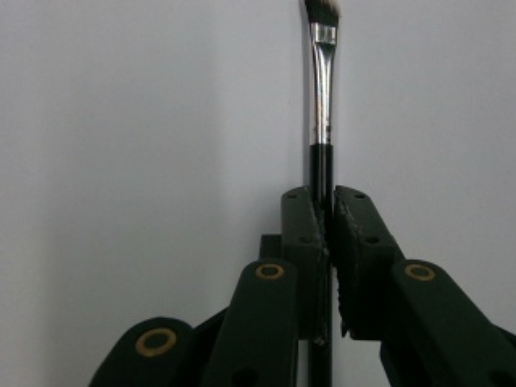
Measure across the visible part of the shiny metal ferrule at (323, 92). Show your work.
True size: about 3.6 cm
Endpoints: (323, 24), (323, 142)
Apparent size = 142 - 24 = 118 px
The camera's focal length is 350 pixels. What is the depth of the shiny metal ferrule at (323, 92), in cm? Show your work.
Depth = focal length * true size / apparent size = 350 * 3.6 / 118 = 10.7 cm
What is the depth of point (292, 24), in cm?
12.0
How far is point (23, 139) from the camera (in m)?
0.115
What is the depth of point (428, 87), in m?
0.118
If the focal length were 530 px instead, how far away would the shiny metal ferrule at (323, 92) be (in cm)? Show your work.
Depth = focal length * true size / apparent size = 530 * 3.6 / 118 = 16.2 cm
